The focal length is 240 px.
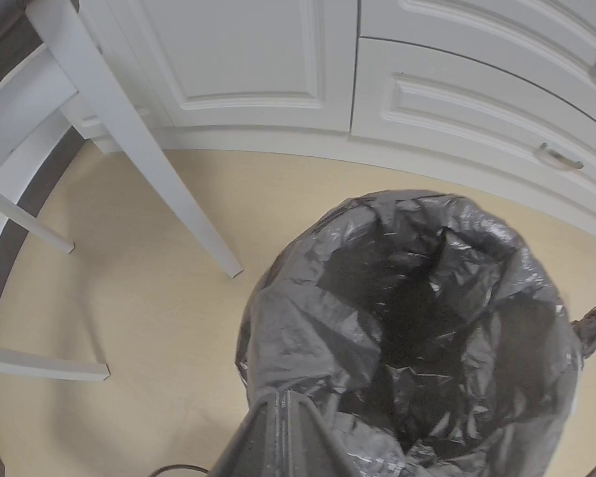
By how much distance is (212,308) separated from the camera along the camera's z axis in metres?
0.386

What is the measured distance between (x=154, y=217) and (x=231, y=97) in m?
0.310

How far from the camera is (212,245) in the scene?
314 mm

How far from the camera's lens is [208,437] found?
0.278 metres

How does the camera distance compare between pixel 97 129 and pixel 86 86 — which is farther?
pixel 97 129

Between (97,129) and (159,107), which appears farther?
(97,129)

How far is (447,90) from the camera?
0.314 metres

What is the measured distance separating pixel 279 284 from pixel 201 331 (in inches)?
11.90

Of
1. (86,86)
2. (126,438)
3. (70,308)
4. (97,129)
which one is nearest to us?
(86,86)

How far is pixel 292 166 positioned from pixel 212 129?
0.206 m

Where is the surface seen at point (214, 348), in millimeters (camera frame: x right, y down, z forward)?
(-137, 178, 351)

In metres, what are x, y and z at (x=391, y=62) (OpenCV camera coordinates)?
(0.141, -0.261, 0.307)

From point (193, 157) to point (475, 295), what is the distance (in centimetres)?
63.8

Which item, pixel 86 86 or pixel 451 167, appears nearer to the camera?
pixel 86 86

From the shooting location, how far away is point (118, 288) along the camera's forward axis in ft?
1.363

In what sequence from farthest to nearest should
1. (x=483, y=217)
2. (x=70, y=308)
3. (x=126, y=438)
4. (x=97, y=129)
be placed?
(x=97, y=129)
(x=70, y=308)
(x=126, y=438)
(x=483, y=217)

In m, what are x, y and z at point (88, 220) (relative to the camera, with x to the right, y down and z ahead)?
(-0.574, -0.067, 0.522)

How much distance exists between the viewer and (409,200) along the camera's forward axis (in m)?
0.166

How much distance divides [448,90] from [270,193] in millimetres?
369

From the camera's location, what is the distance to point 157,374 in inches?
12.95

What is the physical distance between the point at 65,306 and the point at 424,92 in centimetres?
84.5

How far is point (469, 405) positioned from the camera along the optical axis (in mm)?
147

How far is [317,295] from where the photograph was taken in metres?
0.146
